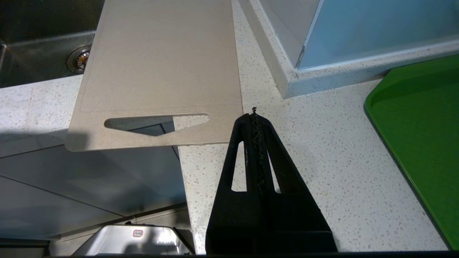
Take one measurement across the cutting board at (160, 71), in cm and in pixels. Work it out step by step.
Physical size ~ 25.4 cm
Edges: (83, 76), (237, 67)
Apparent size = sqrt((237 - 83)**2 + (76 - 67)**2) = 154 px
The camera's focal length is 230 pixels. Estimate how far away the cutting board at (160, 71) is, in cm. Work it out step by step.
Distance = focal length * physical size / apparent size = 230 * 25.4 / 154 = 37.9 cm
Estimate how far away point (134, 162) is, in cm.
53.0
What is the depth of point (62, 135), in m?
0.34
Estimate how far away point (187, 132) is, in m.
0.34
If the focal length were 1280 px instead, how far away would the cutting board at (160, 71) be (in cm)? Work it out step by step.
Distance = focal length * physical size / apparent size = 1280 * 25.4 / 154 = 211.1 cm
